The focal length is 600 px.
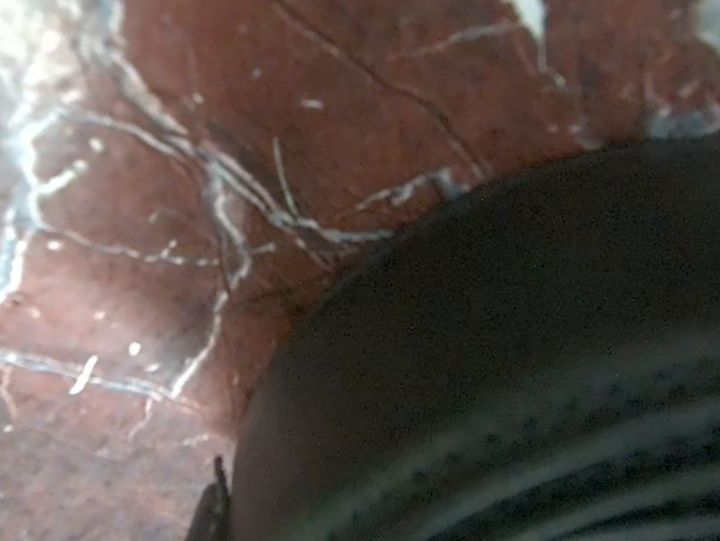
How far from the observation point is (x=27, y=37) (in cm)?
5.6

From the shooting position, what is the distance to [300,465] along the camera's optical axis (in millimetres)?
76

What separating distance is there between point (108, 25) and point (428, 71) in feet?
0.116

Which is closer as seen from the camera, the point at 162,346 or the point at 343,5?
the point at 343,5

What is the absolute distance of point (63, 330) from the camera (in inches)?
3.37

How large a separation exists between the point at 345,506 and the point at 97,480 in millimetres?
64

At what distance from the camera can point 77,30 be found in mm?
57

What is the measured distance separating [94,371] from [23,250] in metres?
0.024

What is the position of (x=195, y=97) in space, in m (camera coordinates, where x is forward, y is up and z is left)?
(0.064, 0.018, 0.019)

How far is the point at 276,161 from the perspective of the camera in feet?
0.235

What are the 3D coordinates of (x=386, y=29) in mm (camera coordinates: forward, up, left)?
(63, 24, -3)

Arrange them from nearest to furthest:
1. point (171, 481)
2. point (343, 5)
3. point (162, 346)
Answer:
1. point (343, 5)
2. point (162, 346)
3. point (171, 481)

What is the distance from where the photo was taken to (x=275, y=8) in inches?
2.32

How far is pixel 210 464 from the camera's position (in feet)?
0.372

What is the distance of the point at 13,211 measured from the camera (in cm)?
7.1

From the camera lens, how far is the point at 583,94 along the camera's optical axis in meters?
0.072

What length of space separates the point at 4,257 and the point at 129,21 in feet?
0.122

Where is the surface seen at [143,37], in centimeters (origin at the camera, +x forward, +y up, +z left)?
(5.9, 2.3, 2.3)

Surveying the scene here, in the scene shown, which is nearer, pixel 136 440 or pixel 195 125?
pixel 195 125

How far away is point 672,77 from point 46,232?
0.256 feet

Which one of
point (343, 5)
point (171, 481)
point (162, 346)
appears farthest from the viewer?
point (171, 481)
